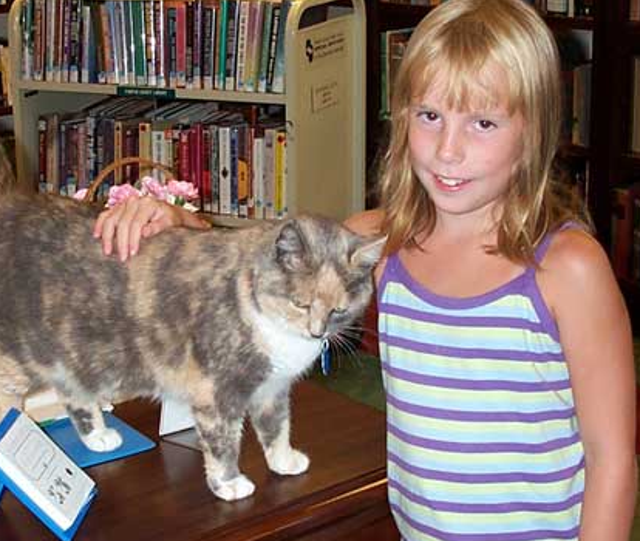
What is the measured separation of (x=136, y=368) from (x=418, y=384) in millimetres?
330

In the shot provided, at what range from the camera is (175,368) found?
1392 mm

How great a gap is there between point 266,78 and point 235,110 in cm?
38

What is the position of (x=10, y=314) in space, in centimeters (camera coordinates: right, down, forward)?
(-37, 5, 147)

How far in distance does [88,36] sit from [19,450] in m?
2.81

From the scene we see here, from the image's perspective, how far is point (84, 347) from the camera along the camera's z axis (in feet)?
4.69

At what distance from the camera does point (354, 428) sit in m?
1.64

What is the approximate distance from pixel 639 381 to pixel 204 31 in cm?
168

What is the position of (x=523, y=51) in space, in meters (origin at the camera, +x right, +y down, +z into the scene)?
(0.20, -0.22, 1.23)

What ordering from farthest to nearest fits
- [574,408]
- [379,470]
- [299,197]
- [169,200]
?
[299,197]
[169,200]
[379,470]
[574,408]

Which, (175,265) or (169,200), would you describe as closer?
(175,265)

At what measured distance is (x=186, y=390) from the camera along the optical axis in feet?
4.58

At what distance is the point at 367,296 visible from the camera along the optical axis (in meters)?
1.38

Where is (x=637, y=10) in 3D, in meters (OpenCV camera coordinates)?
(0.99, -0.81, 3.89)

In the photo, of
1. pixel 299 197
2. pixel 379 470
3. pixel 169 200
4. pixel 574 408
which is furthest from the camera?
pixel 299 197

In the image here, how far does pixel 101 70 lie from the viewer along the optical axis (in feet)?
13.1

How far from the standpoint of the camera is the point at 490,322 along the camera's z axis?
1.26 meters

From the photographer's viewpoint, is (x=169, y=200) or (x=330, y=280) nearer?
(x=330, y=280)

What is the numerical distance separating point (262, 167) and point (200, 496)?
8.09 feet

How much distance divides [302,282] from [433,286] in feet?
0.47

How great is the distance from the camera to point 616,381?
1207 mm

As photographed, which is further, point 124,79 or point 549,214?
point 124,79

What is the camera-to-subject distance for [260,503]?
1.42 meters
